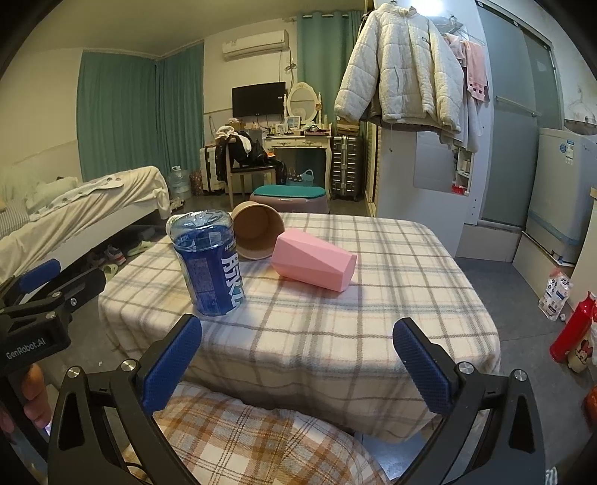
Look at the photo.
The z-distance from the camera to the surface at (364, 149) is 7 feet.
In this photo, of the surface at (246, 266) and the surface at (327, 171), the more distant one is the surface at (327, 171).
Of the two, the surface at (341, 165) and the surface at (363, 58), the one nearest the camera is the surface at (363, 58).
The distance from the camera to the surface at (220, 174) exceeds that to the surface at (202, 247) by 6 feet.
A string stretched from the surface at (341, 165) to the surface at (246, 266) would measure 7 feet.
